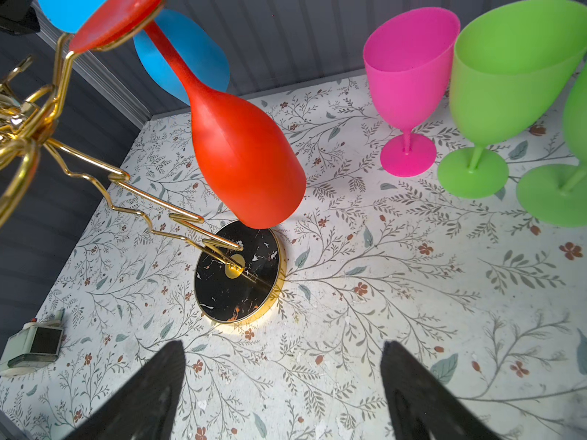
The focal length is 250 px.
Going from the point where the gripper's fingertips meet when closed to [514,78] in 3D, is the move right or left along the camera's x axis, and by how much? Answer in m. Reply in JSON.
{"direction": "right", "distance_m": 0.164}

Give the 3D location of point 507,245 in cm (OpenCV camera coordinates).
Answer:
(23.6, 2.6, 28.3)

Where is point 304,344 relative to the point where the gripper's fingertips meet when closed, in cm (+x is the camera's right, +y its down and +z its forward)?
(1.8, 9.8, 21.8)

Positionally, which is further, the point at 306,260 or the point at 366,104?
the point at 366,104

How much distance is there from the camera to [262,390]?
308mm

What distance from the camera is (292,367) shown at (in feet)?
1.007

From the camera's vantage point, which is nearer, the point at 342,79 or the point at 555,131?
the point at 555,131

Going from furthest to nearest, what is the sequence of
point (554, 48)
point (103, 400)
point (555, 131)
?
point (103, 400) → point (555, 131) → point (554, 48)

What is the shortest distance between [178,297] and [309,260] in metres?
0.234

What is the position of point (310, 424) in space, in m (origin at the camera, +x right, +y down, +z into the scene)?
(0.019, 0.210, 0.276)

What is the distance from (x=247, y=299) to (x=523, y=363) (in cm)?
29.6

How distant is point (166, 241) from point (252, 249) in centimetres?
22.0

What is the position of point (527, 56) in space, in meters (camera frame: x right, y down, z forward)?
(0.211, -0.138, 0.229)

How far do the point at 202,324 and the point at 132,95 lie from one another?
71.9cm

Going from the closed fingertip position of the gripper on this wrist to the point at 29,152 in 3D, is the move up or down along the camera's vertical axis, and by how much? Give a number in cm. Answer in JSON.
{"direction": "up", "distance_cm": 8.5}

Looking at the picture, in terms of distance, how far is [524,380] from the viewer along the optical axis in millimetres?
235

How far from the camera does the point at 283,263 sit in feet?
1.178

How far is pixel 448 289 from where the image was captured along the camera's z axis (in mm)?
285

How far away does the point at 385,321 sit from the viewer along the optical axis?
293mm

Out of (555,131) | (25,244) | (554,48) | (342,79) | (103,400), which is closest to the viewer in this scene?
(554,48)

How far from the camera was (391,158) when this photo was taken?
14.92 inches

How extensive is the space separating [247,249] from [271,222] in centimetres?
16.6

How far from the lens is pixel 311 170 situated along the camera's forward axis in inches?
16.93

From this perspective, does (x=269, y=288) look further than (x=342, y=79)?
No

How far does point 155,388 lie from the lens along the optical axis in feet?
0.246

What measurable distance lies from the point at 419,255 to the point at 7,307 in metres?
0.849

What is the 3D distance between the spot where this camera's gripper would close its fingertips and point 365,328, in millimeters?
232
